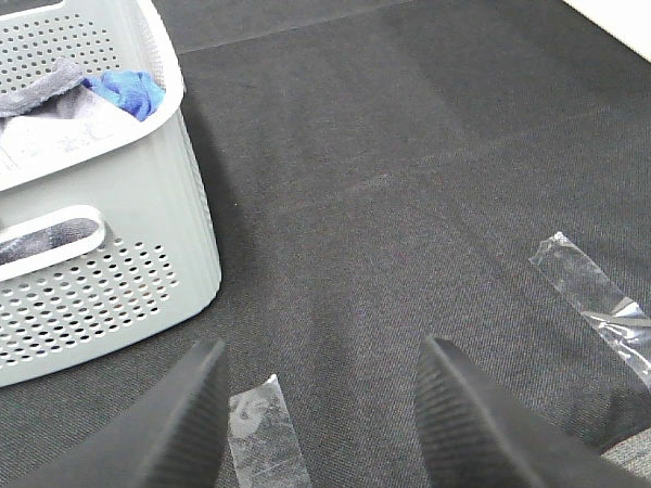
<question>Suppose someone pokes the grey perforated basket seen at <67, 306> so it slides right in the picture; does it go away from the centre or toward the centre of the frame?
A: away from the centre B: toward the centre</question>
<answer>B</answer>
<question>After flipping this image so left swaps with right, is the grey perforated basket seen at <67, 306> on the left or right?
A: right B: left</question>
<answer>A</answer>
